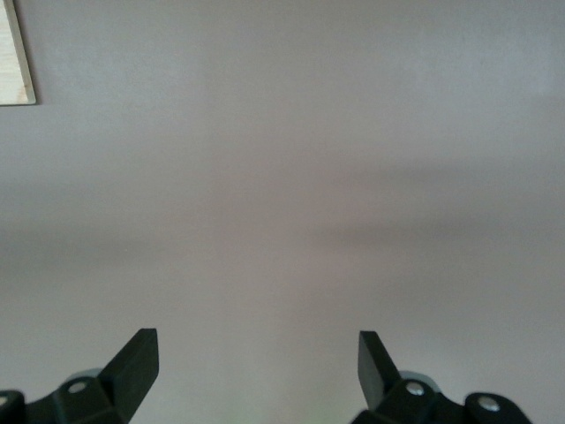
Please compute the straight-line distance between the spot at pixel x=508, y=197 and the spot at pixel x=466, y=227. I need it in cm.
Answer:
7.9 cm
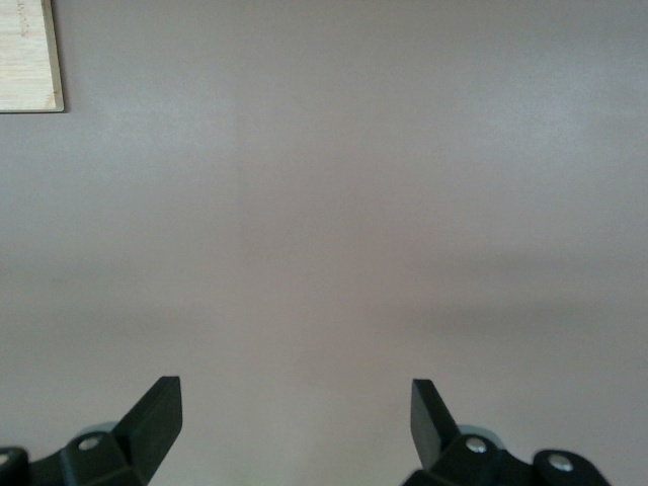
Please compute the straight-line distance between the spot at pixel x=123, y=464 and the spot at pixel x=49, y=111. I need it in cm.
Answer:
57.0 cm
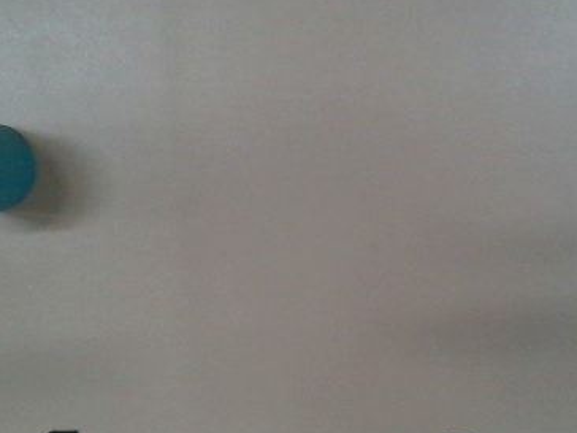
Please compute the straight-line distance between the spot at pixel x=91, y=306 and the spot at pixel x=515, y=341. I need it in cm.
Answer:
39.6 cm
